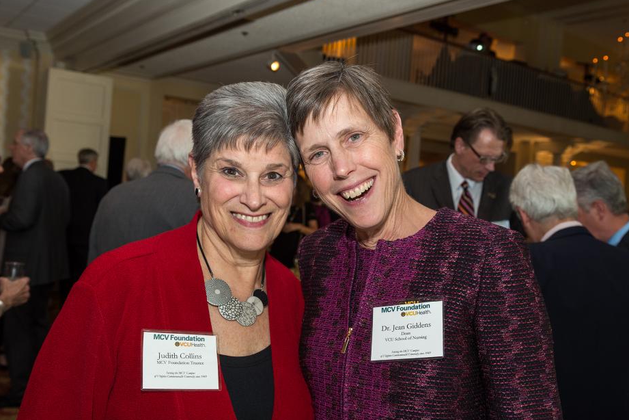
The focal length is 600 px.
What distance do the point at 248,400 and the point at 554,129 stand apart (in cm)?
1368

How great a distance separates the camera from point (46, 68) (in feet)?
28.2

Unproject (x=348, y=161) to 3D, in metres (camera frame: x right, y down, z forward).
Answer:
(0.08, -0.11, 1.33)

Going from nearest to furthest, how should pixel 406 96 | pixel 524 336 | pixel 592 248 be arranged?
pixel 524 336 < pixel 592 248 < pixel 406 96

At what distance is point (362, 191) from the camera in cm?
135

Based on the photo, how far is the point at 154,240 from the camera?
1.45 m

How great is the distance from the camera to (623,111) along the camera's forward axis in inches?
628

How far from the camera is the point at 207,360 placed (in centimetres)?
133

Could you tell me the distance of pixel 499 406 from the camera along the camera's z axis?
3.88 feet

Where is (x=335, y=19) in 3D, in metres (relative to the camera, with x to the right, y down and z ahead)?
(0.19, -1.75, 5.47)

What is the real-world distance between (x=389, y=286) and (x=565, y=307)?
1.16 m

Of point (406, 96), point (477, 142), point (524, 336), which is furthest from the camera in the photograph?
point (406, 96)

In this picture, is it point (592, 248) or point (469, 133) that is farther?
point (469, 133)

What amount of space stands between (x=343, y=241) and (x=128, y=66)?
26.7 ft

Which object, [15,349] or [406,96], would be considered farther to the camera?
[406,96]

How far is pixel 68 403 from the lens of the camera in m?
1.24

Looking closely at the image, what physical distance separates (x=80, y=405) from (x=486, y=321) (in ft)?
2.80

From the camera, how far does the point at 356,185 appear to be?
134 centimetres

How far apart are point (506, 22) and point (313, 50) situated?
9489 mm

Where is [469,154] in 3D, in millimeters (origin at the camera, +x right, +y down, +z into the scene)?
(912, -327, 3517)

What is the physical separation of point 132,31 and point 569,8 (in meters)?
11.3

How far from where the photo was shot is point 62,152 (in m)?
8.06

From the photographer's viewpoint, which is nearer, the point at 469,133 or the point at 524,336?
the point at 524,336
